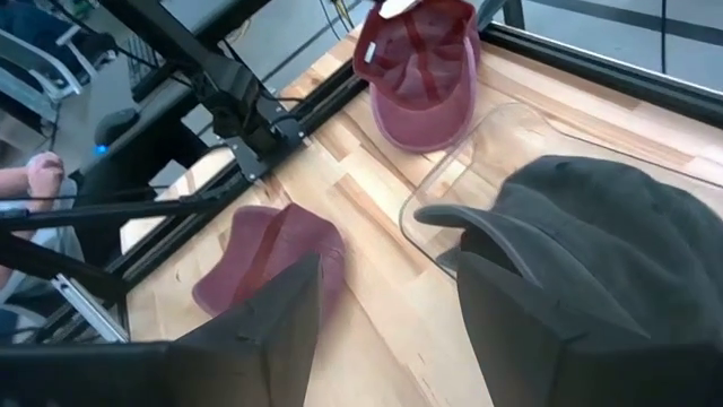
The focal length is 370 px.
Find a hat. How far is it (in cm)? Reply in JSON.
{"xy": [415, 60], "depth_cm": 58.9}
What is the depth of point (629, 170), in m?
0.259
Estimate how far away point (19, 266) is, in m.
0.517
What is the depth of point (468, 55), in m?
0.485
